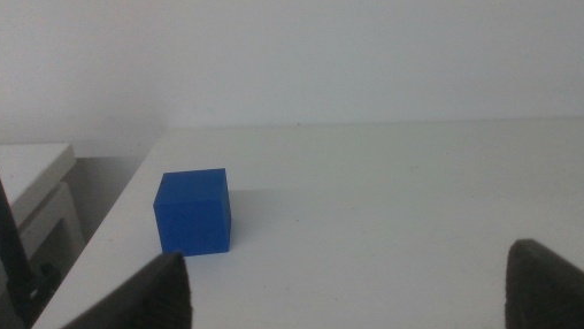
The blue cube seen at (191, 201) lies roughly 30 centimeters from the fingertips.
